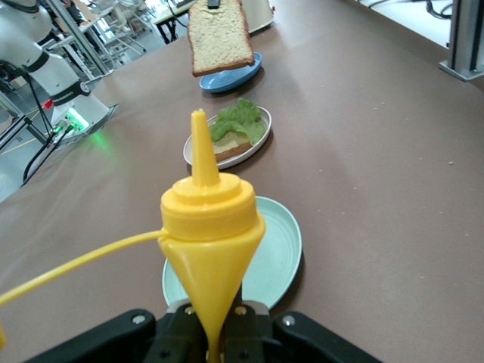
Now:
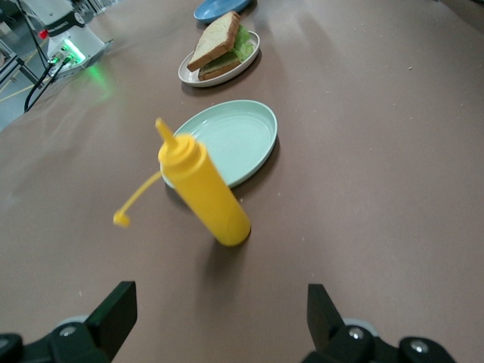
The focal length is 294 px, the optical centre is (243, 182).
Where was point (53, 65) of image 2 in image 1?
[56, 133]
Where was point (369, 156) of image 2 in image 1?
[421, 287]
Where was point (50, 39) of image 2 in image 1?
[54, 108]
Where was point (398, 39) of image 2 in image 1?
[428, 124]
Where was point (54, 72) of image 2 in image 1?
[57, 139]
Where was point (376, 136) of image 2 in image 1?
[425, 258]
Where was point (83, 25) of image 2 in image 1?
[88, 93]
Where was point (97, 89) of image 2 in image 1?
[98, 162]
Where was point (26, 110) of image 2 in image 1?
[25, 181]
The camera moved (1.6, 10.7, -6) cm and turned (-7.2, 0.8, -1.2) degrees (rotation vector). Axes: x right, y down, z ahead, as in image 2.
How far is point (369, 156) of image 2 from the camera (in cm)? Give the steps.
Same point in image 1: (421, 287)
Lens distortion: small
Without the rotation = (421, 287) rotated by (7.2, -0.8, 1.2) degrees = (407, 250)
Parallax in y = 250 - 156 = 94 px
Pixels from centre = 250 - 182 = 68 px
Depth = (focal length · move down - pixels from centre · move ahead) / parallax = (294 · 10.7 - 68 · (-6)) / 94 = (3145.8 - (-408)) / 94 = 3553.8 / 94 = 37.8 cm
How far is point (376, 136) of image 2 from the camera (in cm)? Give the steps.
Same point in image 1: (425, 258)
Lens distortion: small
Without the rotation = (425, 258) rotated by (7.2, -0.8, 1.2) degrees = (414, 223)
Parallax in y = 223 - 136 = 87 px
Pixels from centre = 223 - 182 = 41 px
Depth = (focal length · move down - pixels from centre · move ahead) / parallax = (294 · 10.7 - 41 · (-6)) / 87 = (3145.8 - (-246)) / 87 = 3391.8 / 87 = 39.0 cm
